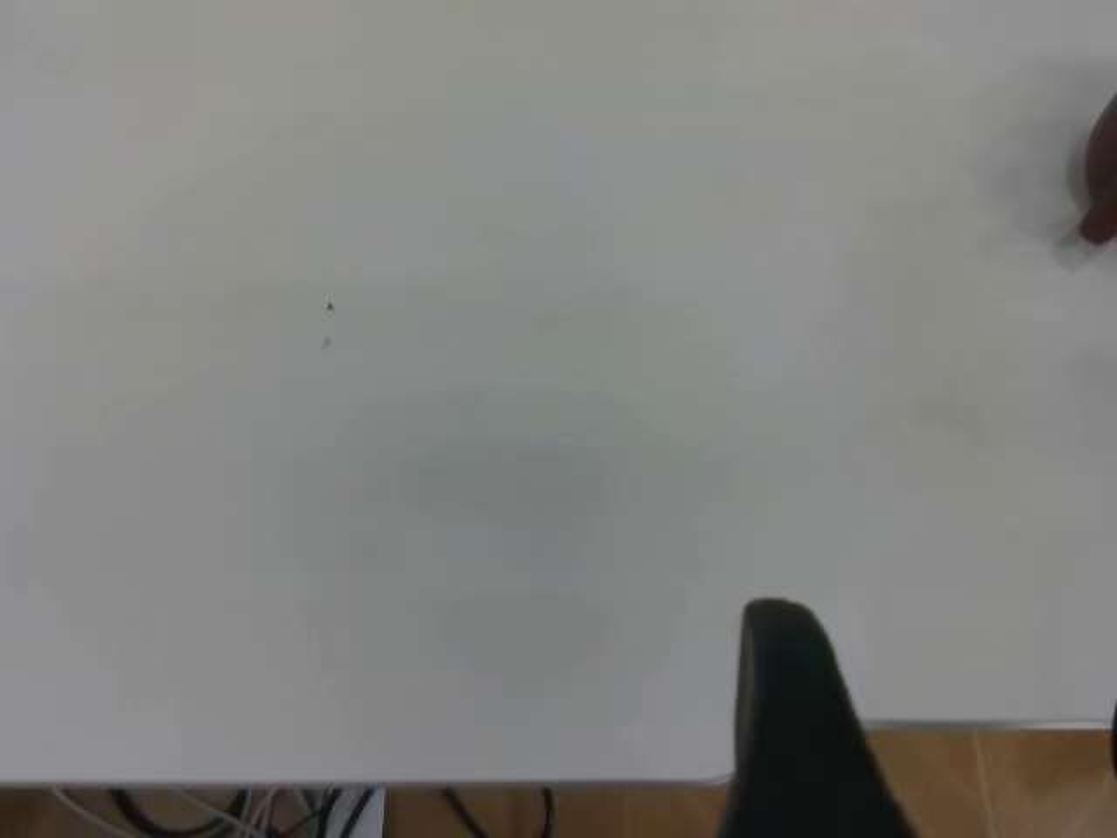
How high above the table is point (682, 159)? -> Its height is 0.0 in.
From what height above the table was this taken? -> The camera is at 18.9 in.
